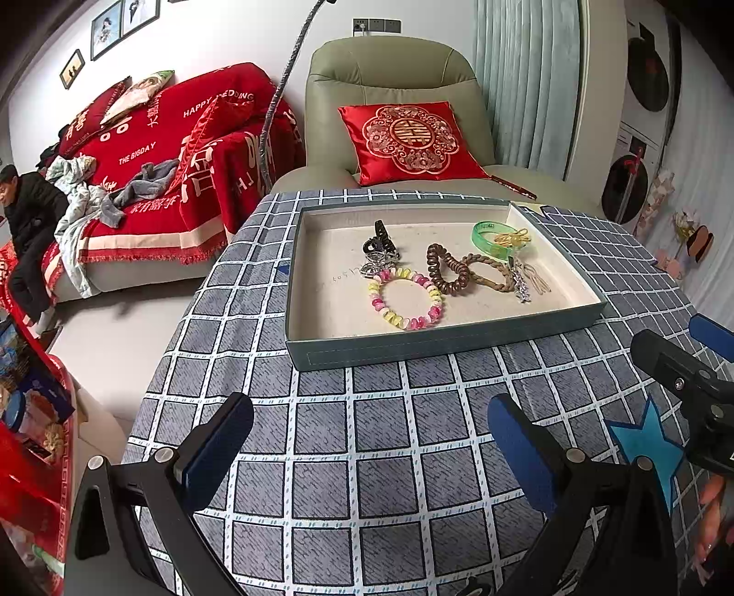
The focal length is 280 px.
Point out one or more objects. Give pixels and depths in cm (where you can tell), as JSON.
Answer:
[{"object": "pastel bead bracelet", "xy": [406, 298]}, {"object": "green bangle", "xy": [498, 236]}, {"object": "brown coil hair tie", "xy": [443, 268]}, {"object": "shallow grey-green tray", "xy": [413, 346], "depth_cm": 19.6}, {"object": "red-covered sofa", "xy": [161, 151], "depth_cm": 99.9}, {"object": "braided brown band", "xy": [489, 273]}]

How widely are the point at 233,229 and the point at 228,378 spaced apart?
27.31 inches

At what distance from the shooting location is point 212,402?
0.593 feet

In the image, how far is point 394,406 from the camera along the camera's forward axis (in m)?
0.18

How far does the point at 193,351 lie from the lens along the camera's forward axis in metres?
0.21

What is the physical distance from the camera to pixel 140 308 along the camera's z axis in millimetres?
1028

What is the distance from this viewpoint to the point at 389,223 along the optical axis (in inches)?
13.72

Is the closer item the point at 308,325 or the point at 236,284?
the point at 308,325

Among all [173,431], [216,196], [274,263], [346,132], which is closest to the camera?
[173,431]

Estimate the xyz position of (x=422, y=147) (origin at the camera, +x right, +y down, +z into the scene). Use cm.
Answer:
(16.0, -51.2, 75.5)

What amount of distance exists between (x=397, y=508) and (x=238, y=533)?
98 mm

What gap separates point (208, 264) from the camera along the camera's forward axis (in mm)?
887

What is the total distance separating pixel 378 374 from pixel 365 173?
737 millimetres

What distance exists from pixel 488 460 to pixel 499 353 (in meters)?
0.09

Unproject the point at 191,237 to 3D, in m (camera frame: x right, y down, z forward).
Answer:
(-0.555, -0.236, 0.727)

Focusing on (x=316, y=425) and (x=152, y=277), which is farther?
(x=152, y=277)

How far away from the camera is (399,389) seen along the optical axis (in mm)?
191

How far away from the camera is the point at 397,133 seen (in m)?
0.76
